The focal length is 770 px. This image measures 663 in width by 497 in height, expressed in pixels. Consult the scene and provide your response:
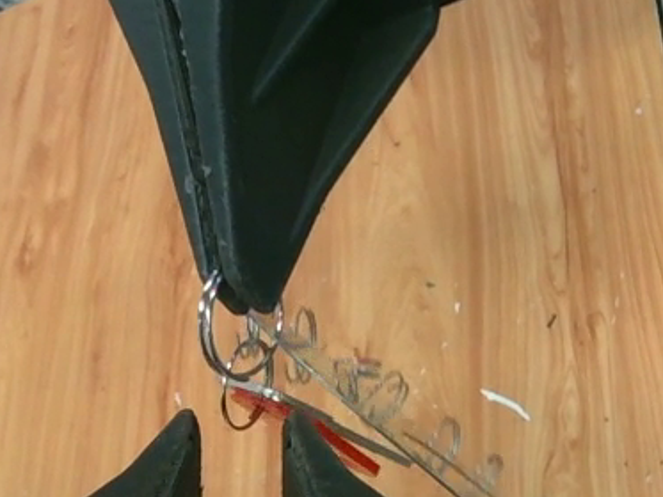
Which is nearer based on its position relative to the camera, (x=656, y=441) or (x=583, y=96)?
(x=656, y=441)

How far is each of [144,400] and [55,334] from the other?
0.130 metres

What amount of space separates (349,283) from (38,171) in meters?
0.391

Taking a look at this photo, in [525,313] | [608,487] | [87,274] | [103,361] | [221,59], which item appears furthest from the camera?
[87,274]

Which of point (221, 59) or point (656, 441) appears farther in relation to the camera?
point (656, 441)

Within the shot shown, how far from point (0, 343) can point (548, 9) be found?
53.3 centimetres

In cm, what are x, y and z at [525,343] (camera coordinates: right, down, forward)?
(11.5, 5.8, 47.6)

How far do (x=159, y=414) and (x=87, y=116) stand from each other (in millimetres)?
344

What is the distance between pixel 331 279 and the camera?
554 millimetres

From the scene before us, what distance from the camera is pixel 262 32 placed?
0.467ft

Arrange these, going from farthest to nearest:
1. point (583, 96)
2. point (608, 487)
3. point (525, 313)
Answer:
point (583, 96) > point (525, 313) > point (608, 487)

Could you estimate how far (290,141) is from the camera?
147 mm

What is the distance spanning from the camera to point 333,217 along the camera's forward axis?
578 millimetres

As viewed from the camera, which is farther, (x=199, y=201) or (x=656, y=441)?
(x=656, y=441)

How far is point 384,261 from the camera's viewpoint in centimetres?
54.2

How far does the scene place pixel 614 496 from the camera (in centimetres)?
41.8

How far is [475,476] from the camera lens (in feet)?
1.481

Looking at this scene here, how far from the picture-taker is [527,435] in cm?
45.0

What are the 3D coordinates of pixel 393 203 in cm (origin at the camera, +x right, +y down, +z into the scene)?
(4.2, -3.1, 56.0)

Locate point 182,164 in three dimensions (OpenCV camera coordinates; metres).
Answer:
(-0.027, -0.015, 0.136)

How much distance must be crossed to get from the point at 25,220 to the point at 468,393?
1.581 ft

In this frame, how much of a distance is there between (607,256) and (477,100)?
15.3 centimetres

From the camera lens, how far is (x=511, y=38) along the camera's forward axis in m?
0.579
